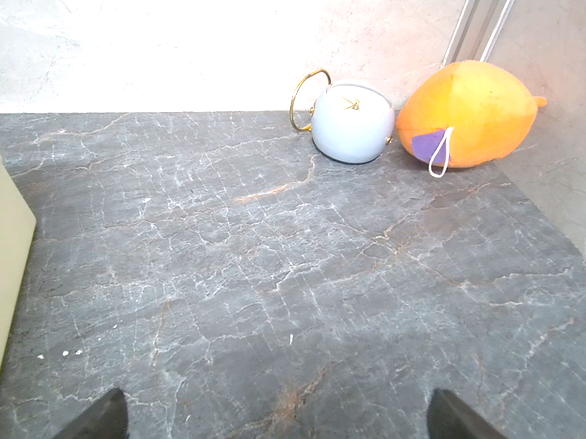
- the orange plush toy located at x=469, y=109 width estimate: 102 mm
